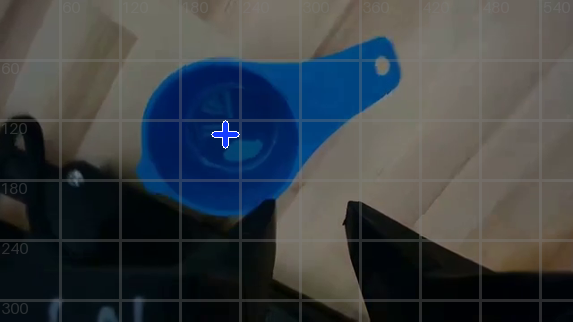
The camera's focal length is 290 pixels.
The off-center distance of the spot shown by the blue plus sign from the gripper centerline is 52 millimetres to the left.
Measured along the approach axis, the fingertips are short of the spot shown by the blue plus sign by 89 millimetres.
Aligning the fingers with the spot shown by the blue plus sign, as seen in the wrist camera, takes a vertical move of 8 millimetres up.
